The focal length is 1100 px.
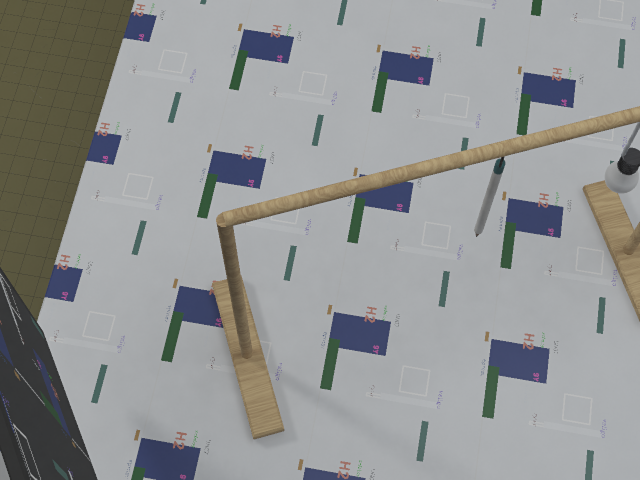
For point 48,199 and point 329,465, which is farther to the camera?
point 48,199

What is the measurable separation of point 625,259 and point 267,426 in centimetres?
38.9

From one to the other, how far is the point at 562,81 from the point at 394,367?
1.229 feet

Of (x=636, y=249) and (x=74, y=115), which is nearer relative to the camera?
(x=636, y=249)

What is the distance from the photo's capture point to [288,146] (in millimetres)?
1148

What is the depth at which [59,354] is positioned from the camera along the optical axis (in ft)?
3.452

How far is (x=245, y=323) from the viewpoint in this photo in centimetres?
95.5

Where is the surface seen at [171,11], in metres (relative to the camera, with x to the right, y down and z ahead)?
(-0.165, -0.254, 1.217)

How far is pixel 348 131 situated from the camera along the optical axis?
1.156 m

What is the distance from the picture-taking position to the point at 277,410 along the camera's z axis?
3.343ft

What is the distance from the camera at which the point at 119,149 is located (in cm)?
114.5

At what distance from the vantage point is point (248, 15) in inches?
47.87

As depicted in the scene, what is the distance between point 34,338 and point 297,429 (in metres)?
0.271

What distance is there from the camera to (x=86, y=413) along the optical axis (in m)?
1.029

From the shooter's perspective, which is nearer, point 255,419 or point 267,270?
point 255,419

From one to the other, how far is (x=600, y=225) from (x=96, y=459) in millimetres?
543

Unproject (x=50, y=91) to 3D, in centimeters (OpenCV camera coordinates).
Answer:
(-46.8, -25.8, 190.4)

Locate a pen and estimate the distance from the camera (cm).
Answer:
(489, 197), 86.9 cm
